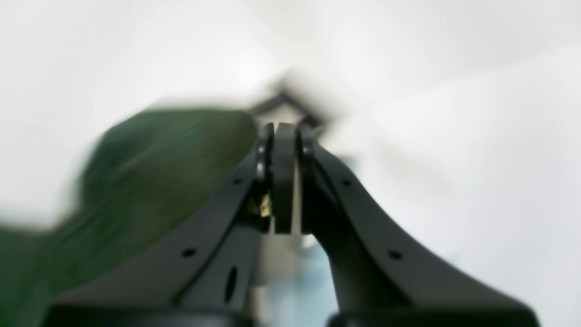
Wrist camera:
**Question:** Which has the larger distance to the camera, pixel (x=360, y=244) or pixel (x=81, y=93)?
**Answer:** pixel (x=81, y=93)

**Question:** i need the depth for pixel (x=83, y=47)
**Answer:** 0.151 m

**Question:** Distance, pixel (x=129, y=65) to pixel (x=360, y=244)?
**Answer:** 0.164 m

**Question:** Estimate the distance between the camera and pixel (x=260, y=114).
**Answer:** 0.147 m

